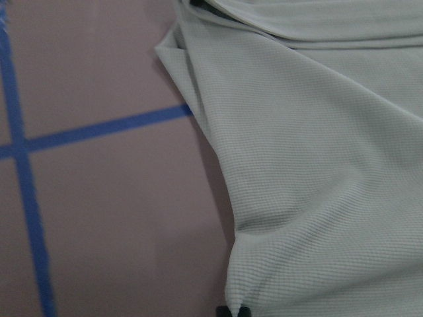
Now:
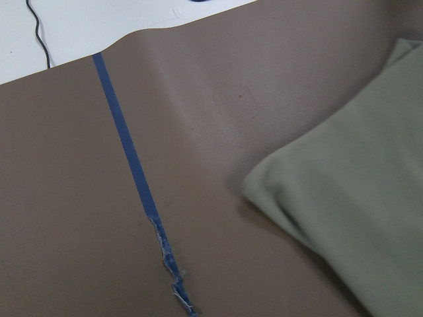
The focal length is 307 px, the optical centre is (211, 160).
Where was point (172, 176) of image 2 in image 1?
out of view
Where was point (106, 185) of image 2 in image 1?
out of view
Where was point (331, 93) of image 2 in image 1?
out of view
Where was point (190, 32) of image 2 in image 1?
out of view
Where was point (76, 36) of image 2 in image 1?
out of view
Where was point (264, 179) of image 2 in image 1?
out of view
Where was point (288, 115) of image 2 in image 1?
out of view
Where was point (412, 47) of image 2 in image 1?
out of view
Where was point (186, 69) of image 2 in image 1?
out of view
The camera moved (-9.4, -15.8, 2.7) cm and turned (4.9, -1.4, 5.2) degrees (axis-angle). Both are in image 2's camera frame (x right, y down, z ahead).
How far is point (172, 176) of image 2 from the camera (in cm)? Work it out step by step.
In image 1: out of view, so can't triangulate
Depth by eye ~ 27.8 cm
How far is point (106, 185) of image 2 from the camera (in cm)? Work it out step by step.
In image 1: out of view, so can't triangulate
Depth by eye ~ 27.7 cm
